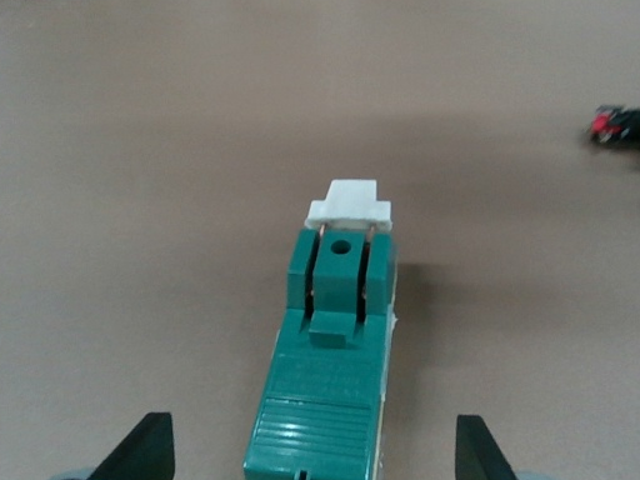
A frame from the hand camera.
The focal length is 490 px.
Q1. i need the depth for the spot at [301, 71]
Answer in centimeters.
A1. Around 44.7 cm.

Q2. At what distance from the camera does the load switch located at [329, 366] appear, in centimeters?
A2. Around 18.2 cm.

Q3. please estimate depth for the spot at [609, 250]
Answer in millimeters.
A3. Around 253 mm.

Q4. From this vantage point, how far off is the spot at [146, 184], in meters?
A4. Around 0.339 m.

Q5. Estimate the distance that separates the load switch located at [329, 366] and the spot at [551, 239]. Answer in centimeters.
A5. Around 15.8 cm.

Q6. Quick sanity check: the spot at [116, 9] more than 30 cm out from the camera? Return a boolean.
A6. True

